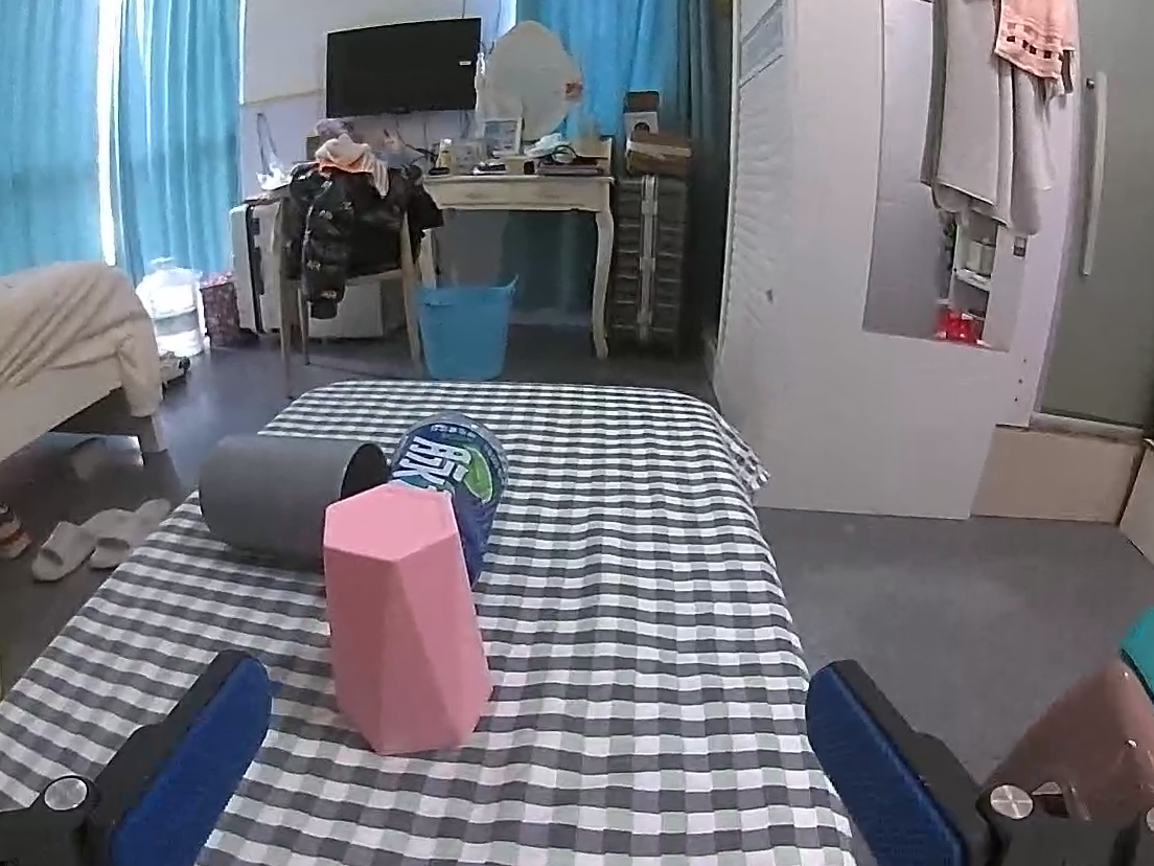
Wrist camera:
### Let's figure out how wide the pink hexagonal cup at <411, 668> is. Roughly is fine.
approx. 2 inches

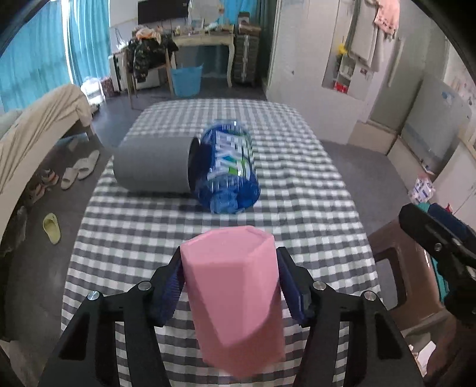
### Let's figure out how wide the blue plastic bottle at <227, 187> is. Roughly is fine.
approx. 2 inches

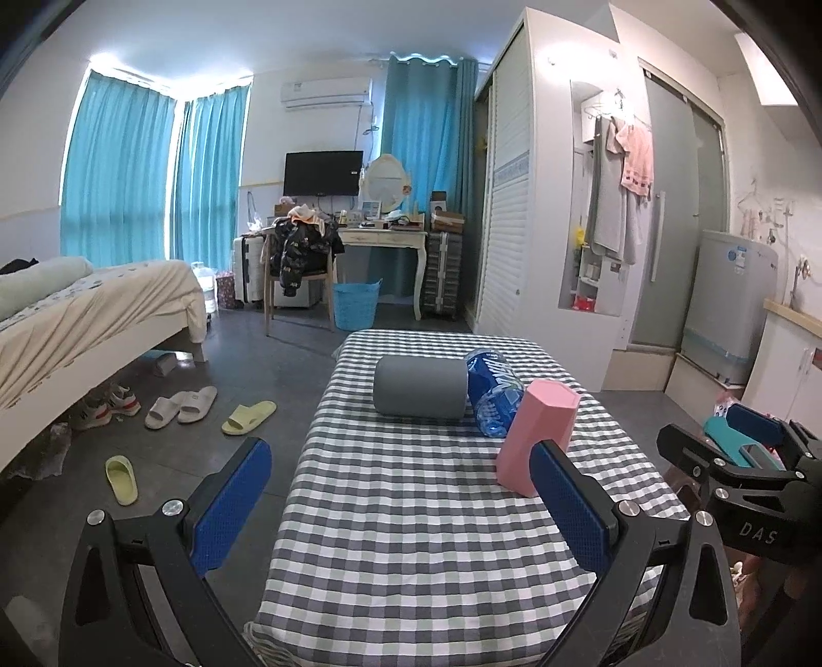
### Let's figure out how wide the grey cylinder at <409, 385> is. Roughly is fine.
approx. 3 inches

